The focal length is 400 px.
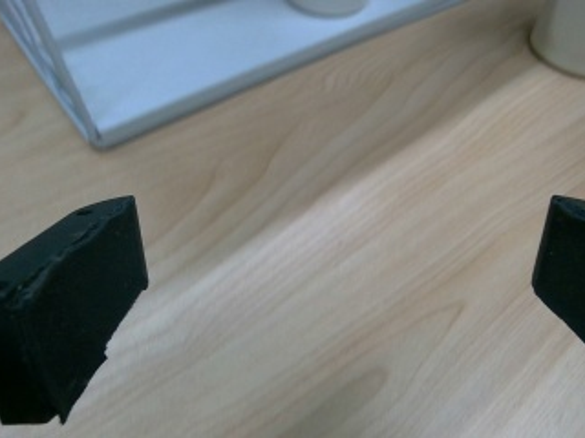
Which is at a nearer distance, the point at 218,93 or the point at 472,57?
the point at 218,93

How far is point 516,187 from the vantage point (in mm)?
218

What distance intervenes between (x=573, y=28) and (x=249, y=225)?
0.255 meters

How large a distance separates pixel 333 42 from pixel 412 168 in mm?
110

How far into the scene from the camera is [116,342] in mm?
161

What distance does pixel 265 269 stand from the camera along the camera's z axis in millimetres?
182

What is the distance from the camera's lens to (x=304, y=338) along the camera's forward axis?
165 millimetres

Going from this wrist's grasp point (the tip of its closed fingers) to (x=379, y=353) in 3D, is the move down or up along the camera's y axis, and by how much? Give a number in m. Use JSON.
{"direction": "down", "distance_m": 0.054}

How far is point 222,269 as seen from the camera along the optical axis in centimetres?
18.1

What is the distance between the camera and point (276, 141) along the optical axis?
227mm

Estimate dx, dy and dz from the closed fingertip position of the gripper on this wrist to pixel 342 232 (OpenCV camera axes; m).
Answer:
(0.010, 0.005, 0.084)

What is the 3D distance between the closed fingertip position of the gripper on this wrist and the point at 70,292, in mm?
69

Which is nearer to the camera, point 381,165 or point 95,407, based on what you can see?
point 95,407

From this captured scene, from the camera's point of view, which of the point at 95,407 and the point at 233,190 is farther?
the point at 233,190

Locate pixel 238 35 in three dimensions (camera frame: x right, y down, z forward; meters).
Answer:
(-0.034, -0.119, 0.257)

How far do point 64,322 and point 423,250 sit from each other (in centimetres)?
16.3

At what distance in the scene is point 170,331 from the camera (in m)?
0.165

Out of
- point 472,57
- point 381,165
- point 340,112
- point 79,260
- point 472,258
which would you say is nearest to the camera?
point 79,260

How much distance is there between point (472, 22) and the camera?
312 mm

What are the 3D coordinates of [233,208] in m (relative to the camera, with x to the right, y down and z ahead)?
(-0.029, -0.005, 0.199)

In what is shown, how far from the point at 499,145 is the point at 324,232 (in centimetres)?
13.0

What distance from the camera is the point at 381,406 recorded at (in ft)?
0.496

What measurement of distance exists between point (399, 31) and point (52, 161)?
0.818 feet

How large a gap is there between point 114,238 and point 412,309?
13.7cm

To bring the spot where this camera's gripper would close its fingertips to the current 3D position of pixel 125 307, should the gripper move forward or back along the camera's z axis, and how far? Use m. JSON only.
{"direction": "back", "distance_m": 0.033}

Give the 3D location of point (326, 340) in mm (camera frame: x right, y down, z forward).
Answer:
(14, 51, 165)

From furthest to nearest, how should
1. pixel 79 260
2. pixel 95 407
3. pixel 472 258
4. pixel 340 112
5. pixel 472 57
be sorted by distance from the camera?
pixel 472 57, pixel 340 112, pixel 472 258, pixel 95 407, pixel 79 260
